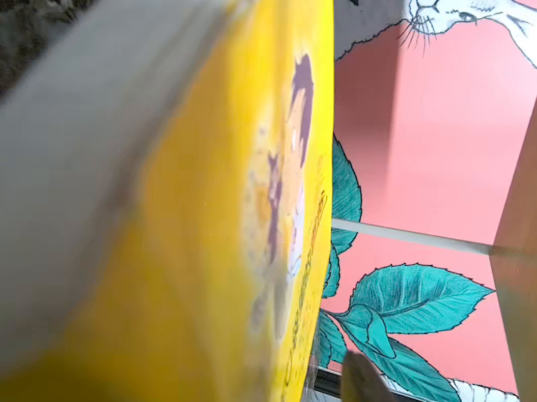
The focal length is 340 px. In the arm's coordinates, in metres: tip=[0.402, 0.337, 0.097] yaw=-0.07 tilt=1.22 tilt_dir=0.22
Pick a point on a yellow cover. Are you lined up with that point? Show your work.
Yellow cover: pixel (169, 380)
Spot straight below the gripper: (57, 314)
Offset right in the image ≈ -0.033 m (measured parallel to the ground, though from here the point appears right of the landing spot)
Offset up in the image ≈ 0.022 m (measured parallel to the ground, though from here the point appears below the landing spot)
Image right, in the arm's axes = (cos(yaw), sin(yaw)) = (cos(-0.07), sin(-0.07)) = (0.998, -0.070)
Image up, in the arm's axes = (-sin(yaw), cos(yaw)) = (0.070, 0.998)
Move = offset right × image right + offset up × image up = -0.033 × (0.998, -0.070) + 0.022 × (0.070, 0.998) = (-0.031, 0.024) m
New position = tip + move = (0.402, 0.337) + (-0.031, 0.024) = (0.371, 0.361) m
Distance to move = √((-0.031)² + 0.024²) = 0.039 m
Lined up (within 0.02 m)? 0.039 ≥ 0.02, so no
